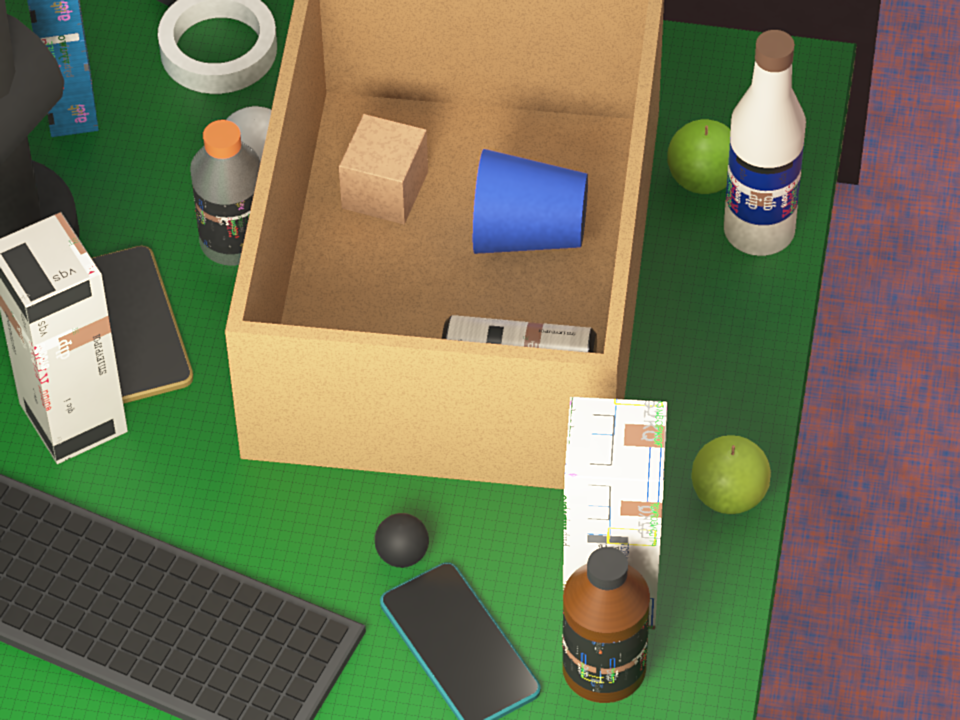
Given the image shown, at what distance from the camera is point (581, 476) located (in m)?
2.465

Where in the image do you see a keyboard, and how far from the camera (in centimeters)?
(160, 617), 262.1 centimeters

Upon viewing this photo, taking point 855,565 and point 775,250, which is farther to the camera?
point 855,565

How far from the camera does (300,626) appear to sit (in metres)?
2.611

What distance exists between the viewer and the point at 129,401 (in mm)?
2759

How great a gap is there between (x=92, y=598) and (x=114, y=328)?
0.881ft

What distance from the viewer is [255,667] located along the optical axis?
2590mm

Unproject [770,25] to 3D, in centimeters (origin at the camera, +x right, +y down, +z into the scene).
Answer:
(30.1, -34.6, 351.6)

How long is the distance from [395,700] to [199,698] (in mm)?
149

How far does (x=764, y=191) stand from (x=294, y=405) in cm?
43.2

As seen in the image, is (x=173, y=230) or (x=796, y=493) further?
(x=796, y=493)

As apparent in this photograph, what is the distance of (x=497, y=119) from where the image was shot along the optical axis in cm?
293.1

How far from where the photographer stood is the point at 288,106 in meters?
2.734

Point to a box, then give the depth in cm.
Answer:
(59, 338), 260.6 cm

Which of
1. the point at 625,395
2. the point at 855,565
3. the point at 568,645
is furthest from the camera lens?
the point at 855,565

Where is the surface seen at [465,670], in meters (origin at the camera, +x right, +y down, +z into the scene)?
(-0.011, 0.237, 2.596)

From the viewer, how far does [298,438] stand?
2693 millimetres

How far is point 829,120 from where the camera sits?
2.929m

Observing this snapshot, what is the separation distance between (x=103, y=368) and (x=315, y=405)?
170mm
